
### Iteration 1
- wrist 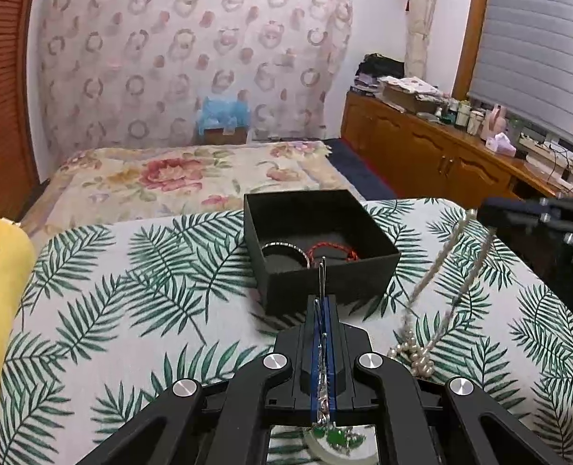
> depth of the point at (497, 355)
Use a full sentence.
Seen from the camera, the point at (497, 355) lies at a depth of 21.9 cm.

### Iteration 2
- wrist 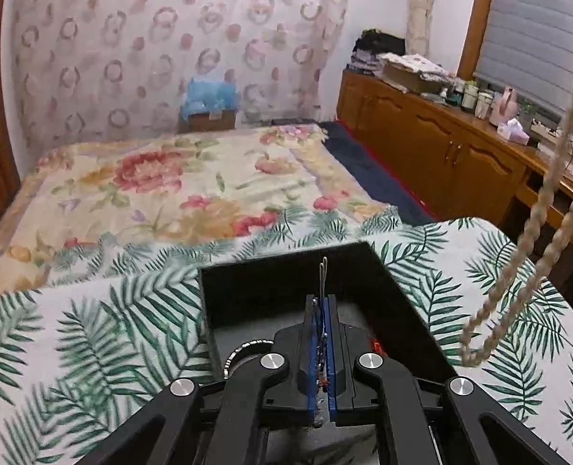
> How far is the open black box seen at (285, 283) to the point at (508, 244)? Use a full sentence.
A string stretched from the open black box seen at (285, 283) to the point at (508, 244) would measure 33.3 cm.
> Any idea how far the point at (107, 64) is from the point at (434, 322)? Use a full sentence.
Measured in 3D, the distance from the point at (107, 64) to the point at (434, 322) is 201.9 cm.
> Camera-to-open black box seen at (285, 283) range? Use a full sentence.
From the look of it, the open black box seen at (285, 283) is 21.2 cm from the camera.

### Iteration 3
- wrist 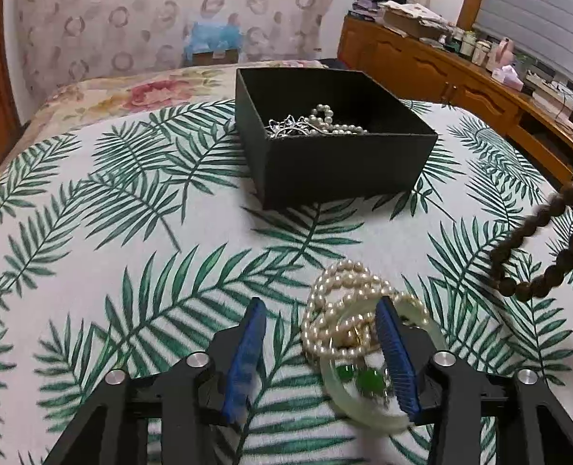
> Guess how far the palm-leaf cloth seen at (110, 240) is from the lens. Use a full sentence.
Along the camera's viewing axis, the palm-leaf cloth seen at (110, 240) is 16.6 cm out.
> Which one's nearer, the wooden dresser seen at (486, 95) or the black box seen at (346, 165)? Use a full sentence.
Weighing the wooden dresser seen at (486, 95) against the black box seen at (346, 165) for camera distance, the nearer is the black box.

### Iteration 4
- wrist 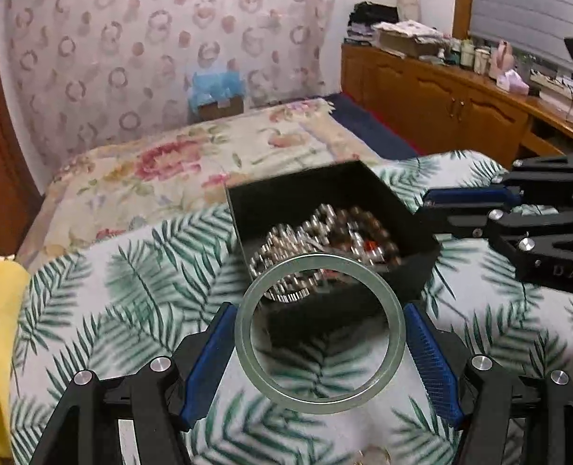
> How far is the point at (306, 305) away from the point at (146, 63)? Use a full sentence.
From the point at (306, 305) to the point at (146, 63) it is 198.8 cm.
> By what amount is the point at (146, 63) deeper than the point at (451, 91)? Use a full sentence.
How much farther the point at (146, 63) is than the point at (451, 91) from the camera: 31.4 cm.
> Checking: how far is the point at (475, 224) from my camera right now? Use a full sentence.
In this image, the depth of the point at (475, 224) is roughly 12.2 cm.
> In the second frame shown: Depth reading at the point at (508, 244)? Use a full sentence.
The z-distance from the camera to the point at (508, 244) is 32.4 cm.

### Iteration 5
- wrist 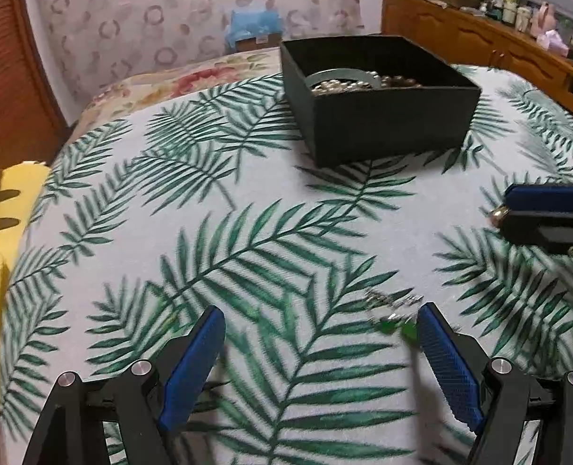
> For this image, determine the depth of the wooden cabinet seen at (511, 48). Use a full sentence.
The wooden cabinet seen at (511, 48) appears at a camera distance of 83.9 cm.
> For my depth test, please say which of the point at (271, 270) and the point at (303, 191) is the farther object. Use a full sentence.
Between the point at (271, 270) and the point at (303, 191), the object deeper in the scene is the point at (303, 191).
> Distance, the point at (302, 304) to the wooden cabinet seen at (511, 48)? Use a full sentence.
The straight-line distance between the point at (302, 304) and the wooden cabinet seen at (511, 48) is 153.7 cm.
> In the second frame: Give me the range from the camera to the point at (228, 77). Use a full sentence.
The distance between the camera and the point at (228, 77) comes out to 172.1 cm.

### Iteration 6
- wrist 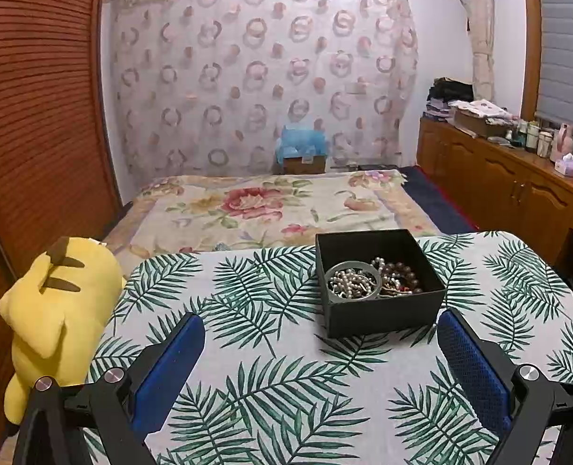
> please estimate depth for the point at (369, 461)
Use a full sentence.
Looking through the camera, the point at (369, 461) is about 17.7 cm away.
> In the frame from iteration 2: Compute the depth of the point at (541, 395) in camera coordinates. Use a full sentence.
The estimated depth of the point at (541, 395) from the camera is 15.5 cm.
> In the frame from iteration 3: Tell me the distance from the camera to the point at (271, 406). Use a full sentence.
The point at (271, 406) has a depth from the camera of 11.6 cm.
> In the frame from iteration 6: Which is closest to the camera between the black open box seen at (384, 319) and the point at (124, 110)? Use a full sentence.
Measured from the camera, the closer of the black open box seen at (384, 319) and the point at (124, 110) is the black open box seen at (384, 319).
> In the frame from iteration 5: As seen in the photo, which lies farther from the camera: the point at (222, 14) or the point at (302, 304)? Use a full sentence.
Of the two, the point at (222, 14) and the point at (302, 304), the farther is the point at (222, 14).
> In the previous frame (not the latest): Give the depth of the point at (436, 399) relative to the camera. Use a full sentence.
The depth of the point at (436, 399) is 10.1 cm.
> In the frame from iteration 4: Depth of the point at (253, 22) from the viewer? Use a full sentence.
Seen from the camera, the point at (253, 22) lies at a depth of 157.7 cm.
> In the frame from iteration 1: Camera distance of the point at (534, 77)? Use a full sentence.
In camera coordinates, the point at (534, 77) has a depth of 105.2 cm.
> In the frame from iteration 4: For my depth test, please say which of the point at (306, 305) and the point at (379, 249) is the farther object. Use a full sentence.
Of the point at (306, 305) and the point at (379, 249), the more remote from the camera is the point at (379, 249).
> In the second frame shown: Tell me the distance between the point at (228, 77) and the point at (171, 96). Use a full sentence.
Measured point to point, the point at (228, 77) and the point at (171, 96) are 39.7 cm apart.
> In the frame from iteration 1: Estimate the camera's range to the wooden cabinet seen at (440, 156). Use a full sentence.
Seen from the camera, the wooden cabinet seen at (440, 156) lies at a depth of 139.8 cm.
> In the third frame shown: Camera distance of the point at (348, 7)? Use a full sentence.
The range from the camera to the point at (348, 7) is 170.4 cm.
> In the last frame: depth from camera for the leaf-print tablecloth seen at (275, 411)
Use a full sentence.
From the lens, the leaf-print tablecloth seen at (275, 411) is about 22.9 cm away.
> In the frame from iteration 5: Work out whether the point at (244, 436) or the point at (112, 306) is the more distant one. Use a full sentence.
From the camera's viewpoint, the farther of the point at (244, 436) and the point at (112, 306) is the point at (112, 306).
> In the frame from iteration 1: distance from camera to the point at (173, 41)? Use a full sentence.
The depth at the point at (173, 41) is 152.7 cm.
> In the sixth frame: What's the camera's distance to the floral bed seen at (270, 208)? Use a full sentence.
The range from the camera to the floral bed seen at (270, 208) is 120.2 cm.
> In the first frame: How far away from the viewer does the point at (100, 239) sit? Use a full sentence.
From the look of it, the point at (100, 239) is 31.5 cm from the camera.
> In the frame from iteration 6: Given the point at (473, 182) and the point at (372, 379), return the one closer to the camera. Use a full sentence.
Between the point at (372, 379) and the point at (473, 182), the nearer to the camera turns out to be the point at (372, 379).
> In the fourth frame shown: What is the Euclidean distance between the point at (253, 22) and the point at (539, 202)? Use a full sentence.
As the crow flies, the point at (253, 22) to the point at (539, 202) is 205.1 cm.
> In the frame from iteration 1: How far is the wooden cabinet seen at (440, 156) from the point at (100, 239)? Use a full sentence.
Between the wooden cabinet seen at (440, 156) and the point at (100, 239), the distance is 158.9 cm.
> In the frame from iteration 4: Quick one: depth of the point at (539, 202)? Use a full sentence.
From where the picture was taken, the point at (539, 202) is about 12.6 cm away.
